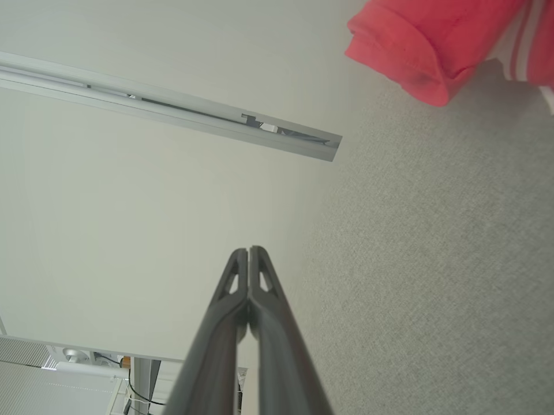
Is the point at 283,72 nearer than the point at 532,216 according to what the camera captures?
No

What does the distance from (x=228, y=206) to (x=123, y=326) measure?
654 mm

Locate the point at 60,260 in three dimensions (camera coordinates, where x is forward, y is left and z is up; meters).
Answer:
(0.823, 0.693, -0.166)

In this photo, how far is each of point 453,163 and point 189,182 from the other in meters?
0.659

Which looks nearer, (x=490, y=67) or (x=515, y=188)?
(x=515, y=188)

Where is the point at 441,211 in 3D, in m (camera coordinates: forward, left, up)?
(0.202, -0.110, -0.003)

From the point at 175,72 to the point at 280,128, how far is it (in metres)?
0.272

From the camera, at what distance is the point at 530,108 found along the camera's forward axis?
163mm

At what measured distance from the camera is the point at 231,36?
2.032ft

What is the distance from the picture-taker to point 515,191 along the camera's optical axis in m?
0.161

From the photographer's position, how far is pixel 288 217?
829mm

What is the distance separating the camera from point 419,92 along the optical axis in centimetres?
19.1

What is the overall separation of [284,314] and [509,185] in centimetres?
15.9

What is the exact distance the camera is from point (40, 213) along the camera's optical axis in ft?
2.447

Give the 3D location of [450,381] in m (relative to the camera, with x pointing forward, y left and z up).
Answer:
(0.165, -0.101, -0.101)

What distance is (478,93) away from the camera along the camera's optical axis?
0.199m

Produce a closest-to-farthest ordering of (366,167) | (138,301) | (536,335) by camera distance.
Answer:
(536,335) → (366,167) → (138,301)

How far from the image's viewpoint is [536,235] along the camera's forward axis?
5.74 inches

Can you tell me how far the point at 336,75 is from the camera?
67.7 cm

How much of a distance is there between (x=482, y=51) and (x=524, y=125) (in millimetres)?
48

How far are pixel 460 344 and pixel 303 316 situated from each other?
0.741 feet

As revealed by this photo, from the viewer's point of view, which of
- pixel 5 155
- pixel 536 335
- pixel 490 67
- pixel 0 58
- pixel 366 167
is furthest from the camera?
pixel 5 155

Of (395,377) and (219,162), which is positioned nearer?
(395,377)
